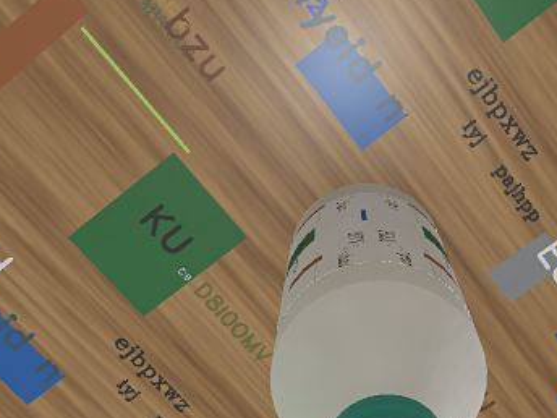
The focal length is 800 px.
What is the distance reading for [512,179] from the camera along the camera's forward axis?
31.6 cm

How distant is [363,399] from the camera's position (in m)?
0.191

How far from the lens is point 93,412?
1.176ft

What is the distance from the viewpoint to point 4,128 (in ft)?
1.066

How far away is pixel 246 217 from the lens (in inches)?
12.93

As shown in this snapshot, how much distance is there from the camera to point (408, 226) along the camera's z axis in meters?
0.274

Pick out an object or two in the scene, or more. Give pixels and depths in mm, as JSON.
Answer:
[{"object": "bottle", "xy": [376, 347], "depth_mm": 204}]
